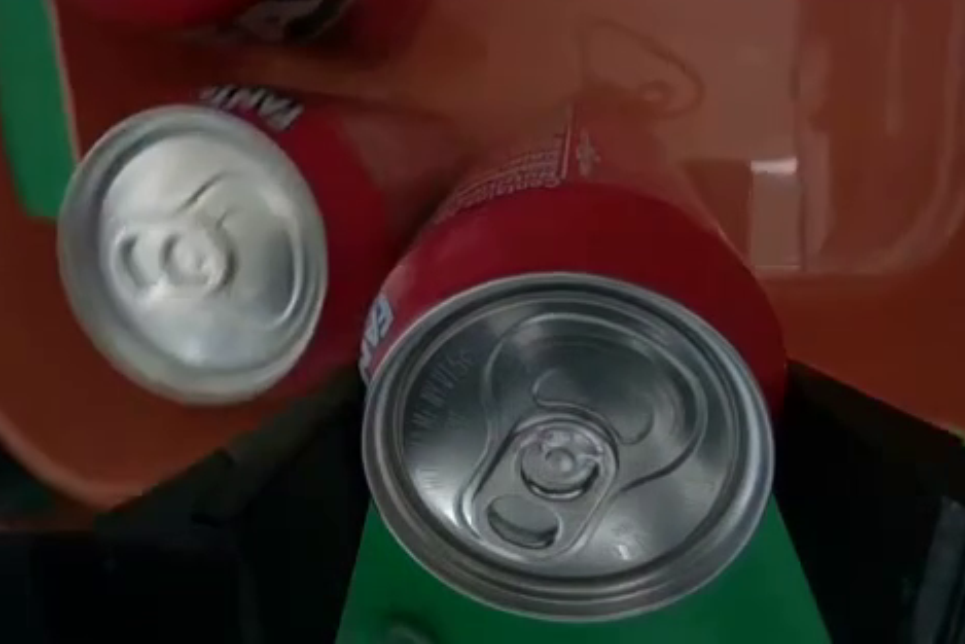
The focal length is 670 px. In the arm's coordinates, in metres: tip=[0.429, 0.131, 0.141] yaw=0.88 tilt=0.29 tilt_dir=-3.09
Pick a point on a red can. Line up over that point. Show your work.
Red can: at (570, 431)
Where the gripper would land: (554, 396)
Gap right in the image ≈ 0.005 m
Gap up in the image ≈ 0.005 m (as if seen from straight overhead; perspective puts the point's pixel below the landing spot)
Image right, in the arm's axes = (cos(yaw), sin(yaw)) = (cos(0.88), sin(0.88)) = (0.637, 0.771)
Image up, in the arm's axes = (-sin(yaw), cos(yaw)) = (-0.771, 0.637)
Move = gap right × image right + gap up × image up = 0.005 × (0.637, 0.771) + 0.005 × (-0.771, 0.637) = (-0.001, 0.007) m
Goal = tip + move = (0.429, 0.131) + (-0.001, 0.007) = (0.428, 0.138) m
Length of the move = √((-0.001)² + 0.007²) = 0.007 m
Lined up already (within 0.02 m)? 0.007 < 0.02, so yes
